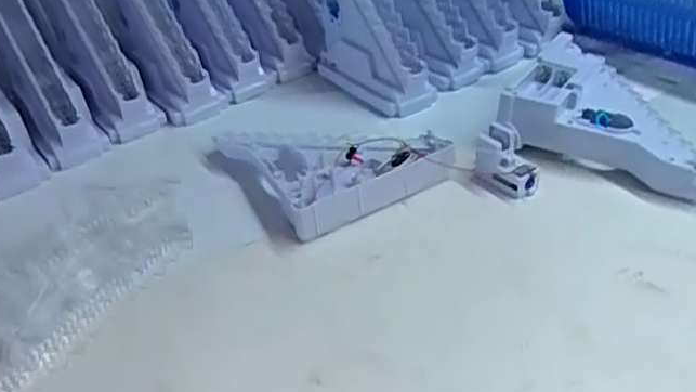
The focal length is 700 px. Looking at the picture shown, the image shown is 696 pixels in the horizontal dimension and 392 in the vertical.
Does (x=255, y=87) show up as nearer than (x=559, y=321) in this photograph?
No

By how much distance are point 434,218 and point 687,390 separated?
0.196 m

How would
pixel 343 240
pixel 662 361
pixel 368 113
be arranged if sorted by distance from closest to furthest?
pixel 662 361 < pixel 343 240 < pixel 368 113

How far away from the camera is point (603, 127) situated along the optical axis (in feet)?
1.688

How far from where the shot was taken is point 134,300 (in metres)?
0.448

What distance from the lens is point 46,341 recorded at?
41.1 centimetres

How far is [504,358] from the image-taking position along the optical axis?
0.387 m

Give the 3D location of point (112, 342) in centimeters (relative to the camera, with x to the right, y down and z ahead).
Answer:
(-14.1, 8.8, 42.1)

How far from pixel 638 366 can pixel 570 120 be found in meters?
0.207

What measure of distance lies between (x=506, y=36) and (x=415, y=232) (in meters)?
0.268

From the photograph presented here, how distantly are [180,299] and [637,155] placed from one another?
332mm

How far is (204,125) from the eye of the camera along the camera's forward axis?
62.9 centimetres

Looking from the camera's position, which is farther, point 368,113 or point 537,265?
point 368,113

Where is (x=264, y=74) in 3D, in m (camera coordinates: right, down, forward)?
(-0.078, -0.114, 0.654)

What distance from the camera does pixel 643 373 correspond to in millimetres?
370

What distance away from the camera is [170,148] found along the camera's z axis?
611 millimetres

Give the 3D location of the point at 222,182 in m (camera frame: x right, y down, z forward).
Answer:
(-0.098, -0.011, 0.546)

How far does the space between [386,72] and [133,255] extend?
282 mm

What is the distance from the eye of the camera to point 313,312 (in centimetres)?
43.3

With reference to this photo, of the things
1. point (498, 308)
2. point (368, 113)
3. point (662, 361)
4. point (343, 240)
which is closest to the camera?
point (662, 361)

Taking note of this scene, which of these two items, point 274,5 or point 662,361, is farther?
point 274,5

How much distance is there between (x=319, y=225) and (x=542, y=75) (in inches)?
8.75

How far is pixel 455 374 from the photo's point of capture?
384mm
